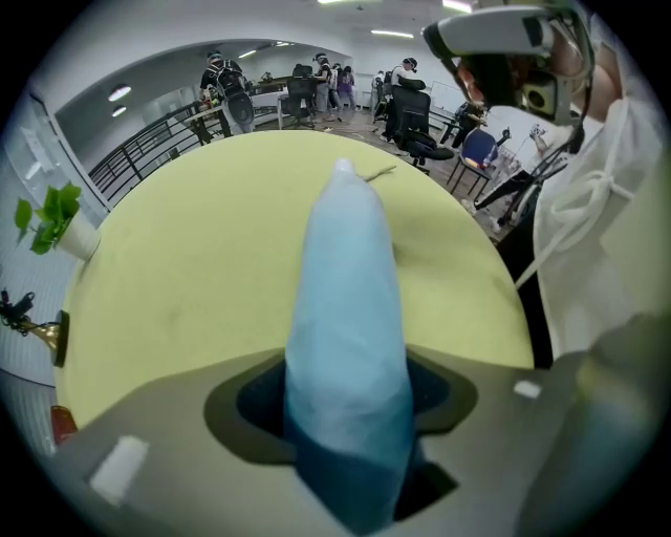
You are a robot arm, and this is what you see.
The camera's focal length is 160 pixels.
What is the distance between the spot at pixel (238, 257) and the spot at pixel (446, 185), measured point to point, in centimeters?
~228.7 cm
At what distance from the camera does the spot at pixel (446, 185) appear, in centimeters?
I'd estimate 161.4 cm.
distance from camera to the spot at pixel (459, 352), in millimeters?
It's about 115 mm away.
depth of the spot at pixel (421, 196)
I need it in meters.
Roughly 0.225 m from the viewpoint.
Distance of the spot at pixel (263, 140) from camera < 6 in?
No.
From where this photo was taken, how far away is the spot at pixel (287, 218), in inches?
Approximately 7.0 in.
